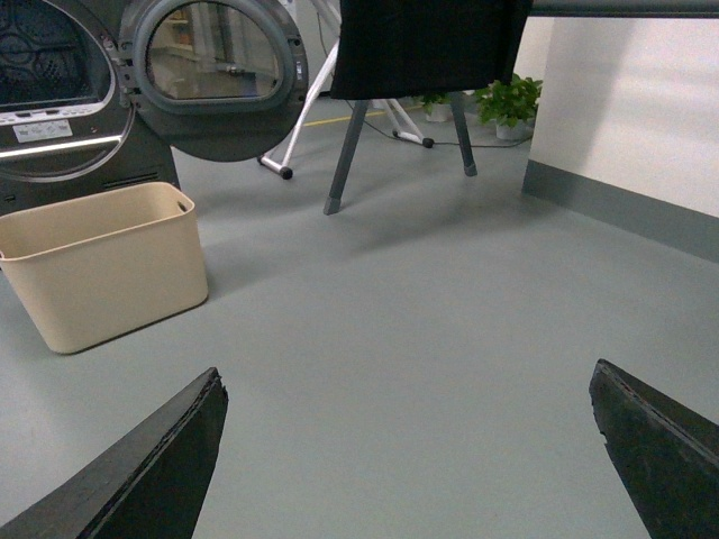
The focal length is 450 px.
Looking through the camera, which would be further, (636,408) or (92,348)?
(92,348)

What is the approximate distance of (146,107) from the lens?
1143 mm

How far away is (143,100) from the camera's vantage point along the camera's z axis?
3.722 ft

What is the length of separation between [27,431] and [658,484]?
36.69 inches

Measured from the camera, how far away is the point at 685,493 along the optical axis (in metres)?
0.074

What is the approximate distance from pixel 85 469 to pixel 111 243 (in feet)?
2.964

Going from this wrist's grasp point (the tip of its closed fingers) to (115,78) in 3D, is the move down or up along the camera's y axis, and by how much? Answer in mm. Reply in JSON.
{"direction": "up", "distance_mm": 523}

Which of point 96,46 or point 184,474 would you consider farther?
point 96,46

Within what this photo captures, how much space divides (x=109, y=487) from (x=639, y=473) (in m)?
0.092

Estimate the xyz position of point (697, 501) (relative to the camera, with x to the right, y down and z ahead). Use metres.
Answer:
(0.054, 0.037, 0.072)

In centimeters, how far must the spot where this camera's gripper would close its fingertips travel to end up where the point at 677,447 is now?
5.3

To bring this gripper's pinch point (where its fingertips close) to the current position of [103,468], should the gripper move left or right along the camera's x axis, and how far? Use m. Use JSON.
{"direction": "left", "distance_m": 0.048}

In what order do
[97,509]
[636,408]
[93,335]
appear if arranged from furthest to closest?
1. [93,335]
2. [636,408]
3. [97,509]

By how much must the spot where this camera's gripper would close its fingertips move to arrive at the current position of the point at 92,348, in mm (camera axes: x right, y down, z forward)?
(-559, 130, 816)

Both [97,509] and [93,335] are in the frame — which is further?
[93,335]

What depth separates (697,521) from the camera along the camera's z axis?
72 mm

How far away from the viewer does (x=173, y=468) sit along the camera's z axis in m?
0.077

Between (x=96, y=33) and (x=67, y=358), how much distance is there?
2.497 ft

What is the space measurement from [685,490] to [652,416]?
0.012 m

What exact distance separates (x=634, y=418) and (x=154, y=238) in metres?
0.945

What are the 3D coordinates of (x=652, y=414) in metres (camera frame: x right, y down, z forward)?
(0.052, 0.025, 0.079)

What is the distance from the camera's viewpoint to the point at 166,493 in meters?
0.076

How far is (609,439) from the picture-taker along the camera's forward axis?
9.2 cm

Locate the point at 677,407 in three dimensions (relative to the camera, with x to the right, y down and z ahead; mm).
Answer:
(59, 24, 82)

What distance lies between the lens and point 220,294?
1.084 m

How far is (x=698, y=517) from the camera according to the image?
0.072 m

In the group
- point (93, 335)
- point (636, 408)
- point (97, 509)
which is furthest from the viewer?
point (93, 335)
